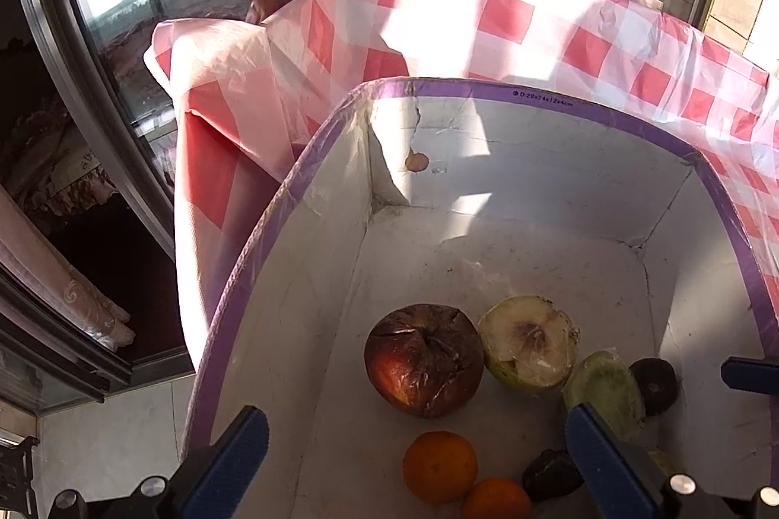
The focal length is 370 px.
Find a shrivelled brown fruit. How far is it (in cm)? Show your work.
Position in the image: (421, 352)
Opposite edges: (373, 385), (477, 333)
Apparent size = √((477 - 373)² + (385 - 333)²) = 116 px
Real size ≈ 6.2 cm
Distance from the camera = focal length · real size / apparent size = 370 · 6.2 / 116 = 19.8 cm
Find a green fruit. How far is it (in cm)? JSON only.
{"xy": [603, 384], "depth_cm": 19.4}
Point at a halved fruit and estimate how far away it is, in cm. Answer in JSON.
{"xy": [530, 341], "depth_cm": 21.0}
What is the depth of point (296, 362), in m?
0.194
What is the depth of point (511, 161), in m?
0.248
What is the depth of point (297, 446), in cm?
20.0
